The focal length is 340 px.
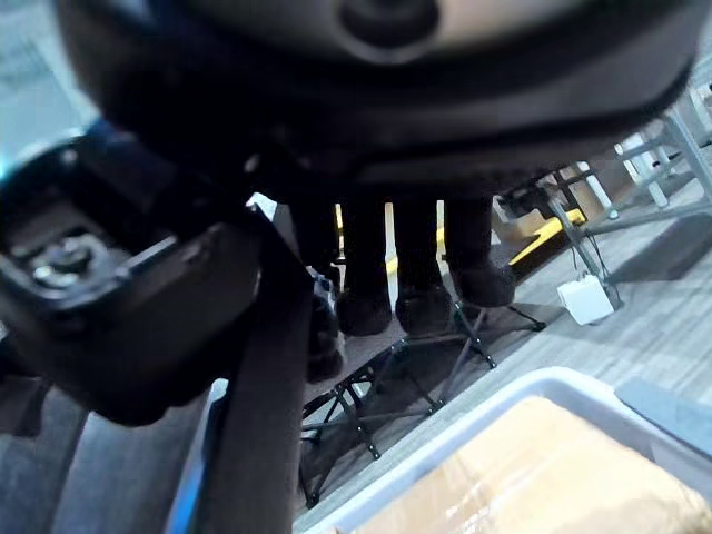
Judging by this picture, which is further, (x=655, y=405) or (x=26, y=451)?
(x=655, y=405)

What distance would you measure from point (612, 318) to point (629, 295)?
17.5 centimetres

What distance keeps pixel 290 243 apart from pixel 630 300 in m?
1.696

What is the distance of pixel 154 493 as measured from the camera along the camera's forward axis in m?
0.065

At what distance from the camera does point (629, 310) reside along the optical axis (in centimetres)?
132.0

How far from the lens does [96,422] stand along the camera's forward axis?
0.223ft

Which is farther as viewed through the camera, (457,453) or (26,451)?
(457,453)

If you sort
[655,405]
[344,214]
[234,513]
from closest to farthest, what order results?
1. [234,513]
2. [344,214]
3. [655,405]

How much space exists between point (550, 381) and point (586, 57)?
1.117ft

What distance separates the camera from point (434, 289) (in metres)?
0.108

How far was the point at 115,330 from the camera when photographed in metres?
0.046

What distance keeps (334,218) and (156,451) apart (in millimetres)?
69

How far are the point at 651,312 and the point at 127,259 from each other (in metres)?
1.629

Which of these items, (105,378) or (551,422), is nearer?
(105,378)

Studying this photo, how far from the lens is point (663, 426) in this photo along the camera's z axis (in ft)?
0.685

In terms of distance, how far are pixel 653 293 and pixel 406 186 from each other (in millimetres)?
1710

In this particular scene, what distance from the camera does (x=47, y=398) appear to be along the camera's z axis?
7.0 cm

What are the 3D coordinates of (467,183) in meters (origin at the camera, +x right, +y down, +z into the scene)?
(0.020, -0.018, 0.064)

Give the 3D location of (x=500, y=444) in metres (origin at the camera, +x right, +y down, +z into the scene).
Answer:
(0.111, 0.139, 0.277)

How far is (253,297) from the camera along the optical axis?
0.064 metres

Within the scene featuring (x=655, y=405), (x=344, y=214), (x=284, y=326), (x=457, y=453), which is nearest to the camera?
(x=284, y=326)

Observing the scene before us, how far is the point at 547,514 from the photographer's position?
0.672 ft

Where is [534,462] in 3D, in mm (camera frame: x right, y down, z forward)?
(123, 135, 244)
